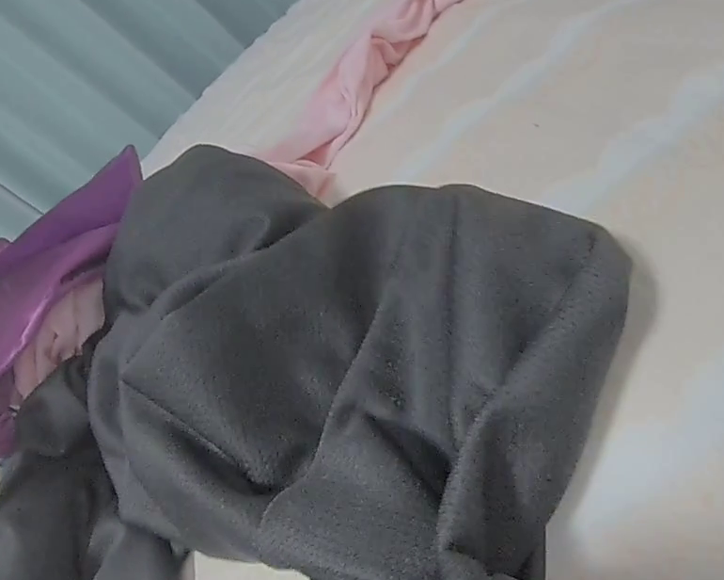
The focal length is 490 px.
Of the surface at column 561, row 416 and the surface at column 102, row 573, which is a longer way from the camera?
The surface at column 102, row 573.

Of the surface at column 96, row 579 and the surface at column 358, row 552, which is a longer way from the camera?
The surface at column 96, row 579.

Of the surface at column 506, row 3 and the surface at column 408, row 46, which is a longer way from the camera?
The surface at column 408, row 46.

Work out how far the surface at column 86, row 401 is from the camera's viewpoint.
Approx. 21.9 centimeters.

